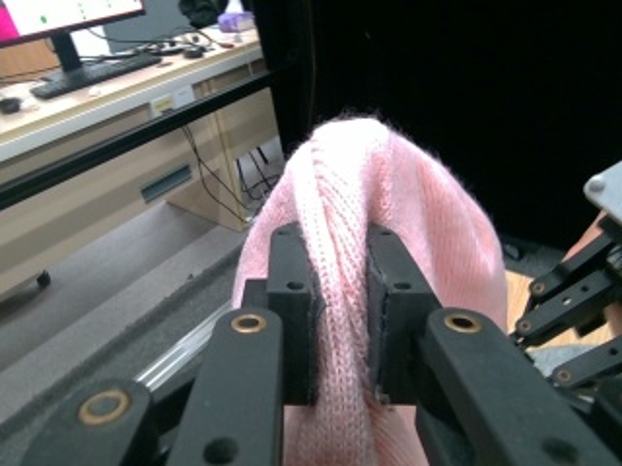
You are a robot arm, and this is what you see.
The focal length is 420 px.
**Question:** How far from the camera would you say the surface at (55,20) is (feet)? Round it.
**Answer:** Looks like 4 ft.

**Question:** Depth of the surface at (251,218) from the viewer (feet)? Round it.
**Answer:** 6 ft.

**Question:** Give the depth of the surface at (343,47) relative to the camera. (Unit: feet) Round it.
**Answer:** Somewhere near 5 ft.

**Question:** Okay, how far behind the surface at (547,280) does the surface at (39,352) sit (feet)? Round it.
**Answer:** 4 ft.

**Question:** Say the depth of the surface at (360,88). (Unit: feet) Round it.
**Answer:** It's about 5 ft away.

